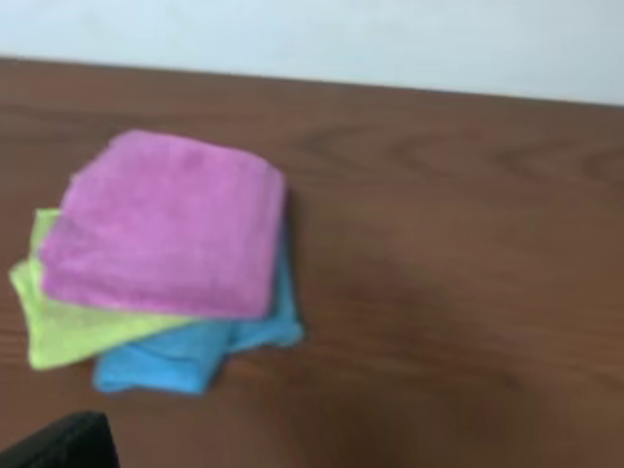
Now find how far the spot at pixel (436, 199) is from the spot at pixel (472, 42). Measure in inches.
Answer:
8.0
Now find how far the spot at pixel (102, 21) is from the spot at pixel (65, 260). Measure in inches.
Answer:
13.9
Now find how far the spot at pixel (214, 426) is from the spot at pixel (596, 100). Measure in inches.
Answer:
21.6
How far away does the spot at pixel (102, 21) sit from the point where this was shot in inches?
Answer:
26.6
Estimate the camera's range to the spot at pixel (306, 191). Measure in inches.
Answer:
22.7
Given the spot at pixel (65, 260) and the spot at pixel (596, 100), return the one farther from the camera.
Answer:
spot at pixel (596, 100)
